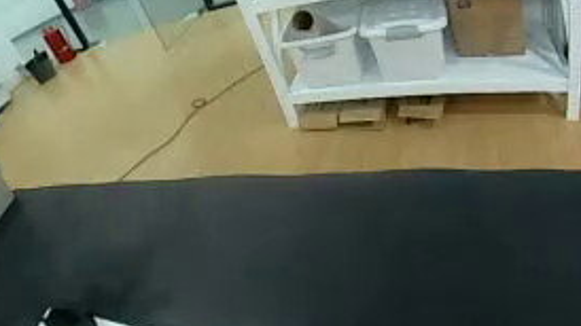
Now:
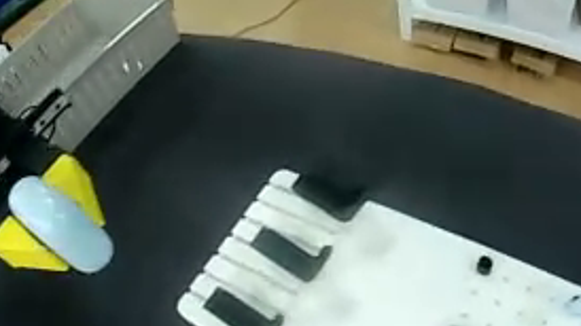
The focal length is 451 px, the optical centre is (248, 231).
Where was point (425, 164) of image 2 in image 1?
[164, 274]
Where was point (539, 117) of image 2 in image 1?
[288, 189]
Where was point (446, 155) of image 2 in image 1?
[184, 260]
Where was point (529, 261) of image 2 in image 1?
out of view
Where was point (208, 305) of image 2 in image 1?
out of view
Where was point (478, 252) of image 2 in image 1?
out of view
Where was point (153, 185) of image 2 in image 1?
out of view
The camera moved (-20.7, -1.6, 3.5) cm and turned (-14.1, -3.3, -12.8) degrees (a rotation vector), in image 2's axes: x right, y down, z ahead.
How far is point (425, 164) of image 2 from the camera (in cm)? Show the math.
In image 1: (164, 274)
Lens distortion: too large to triangulate
Depth ≈ 37.4 cm
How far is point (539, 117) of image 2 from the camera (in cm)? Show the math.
In image 1: (288, 189)
Lens distortion: too large to triangulate
Depth ≈ 36.6 cm
